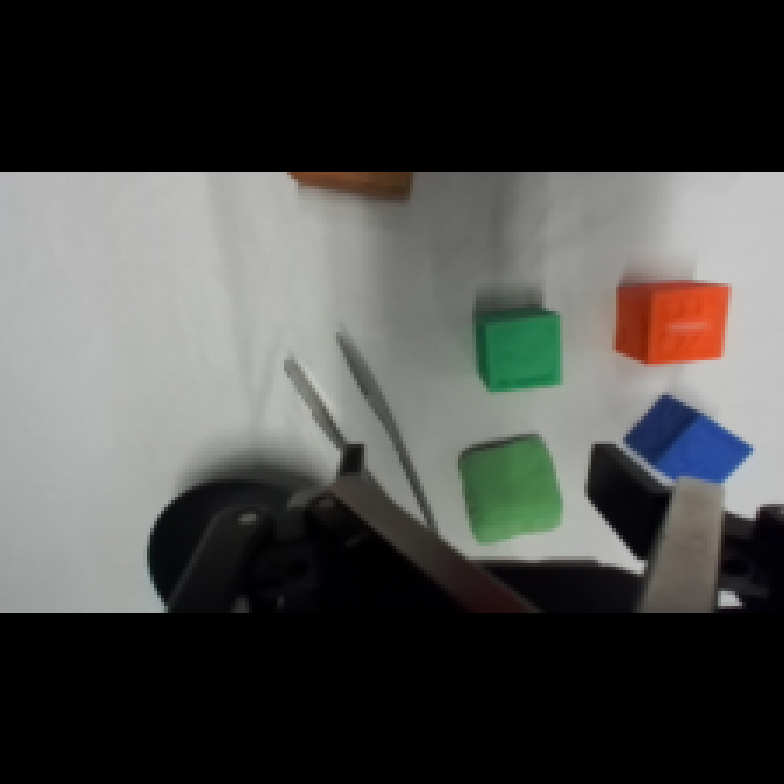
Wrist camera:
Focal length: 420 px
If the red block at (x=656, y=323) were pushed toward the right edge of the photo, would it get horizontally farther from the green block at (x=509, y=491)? Yes
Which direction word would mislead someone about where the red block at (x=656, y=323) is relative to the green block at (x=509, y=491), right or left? Left
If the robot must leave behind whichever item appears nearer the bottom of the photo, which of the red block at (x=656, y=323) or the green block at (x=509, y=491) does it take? The red block
